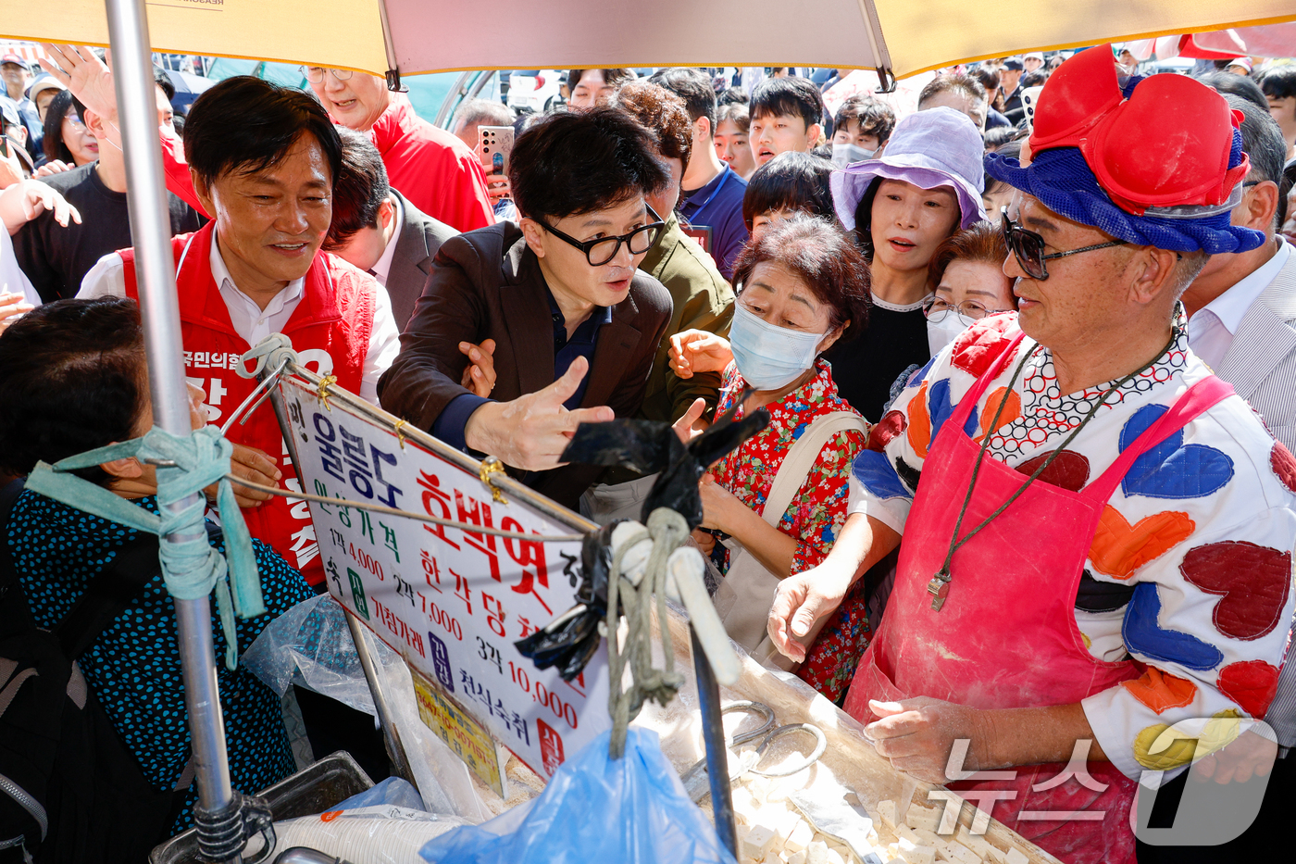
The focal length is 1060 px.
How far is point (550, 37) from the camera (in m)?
1.65
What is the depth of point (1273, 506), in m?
0.99
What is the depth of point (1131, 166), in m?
1.04
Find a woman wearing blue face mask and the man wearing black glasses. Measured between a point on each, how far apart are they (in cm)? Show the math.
Woman wearing blue face mask: pixel (800, 433), depth ~ 149.1 cm
Man wearing black glasses: pixel (542, 304), depth ~ 146.5 cm
Offset in the image plane ~ 40.4 cm
Depth offset = 149.1 - 146.5 = 2.6 cm
Total distance = sqrt(offset in the image plane**2 + depth offset**2) = sqrt(40.4**2 + 2.6**2) = 40.5 cm
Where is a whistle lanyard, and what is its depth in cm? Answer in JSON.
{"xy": [955, 544], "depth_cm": 118.4}
